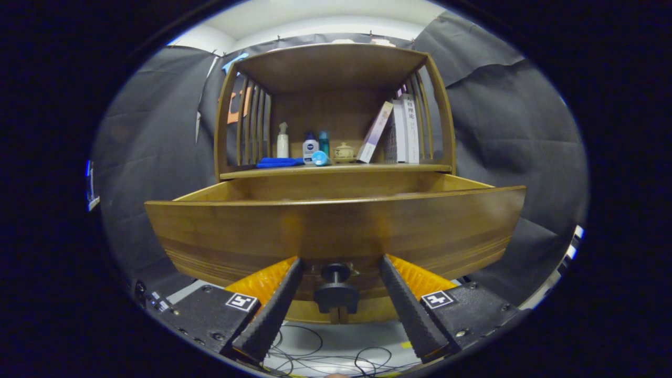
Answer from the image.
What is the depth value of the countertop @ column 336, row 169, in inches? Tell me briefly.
Close to 12.6 inches.
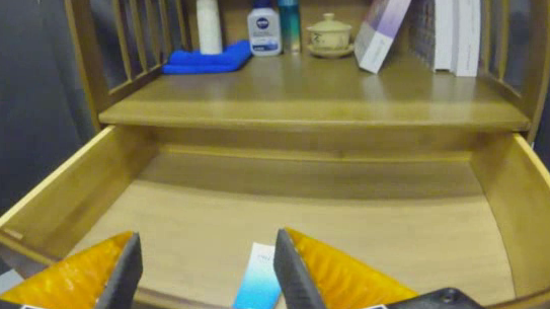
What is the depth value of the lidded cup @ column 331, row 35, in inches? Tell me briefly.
Close to 20.5 inches.
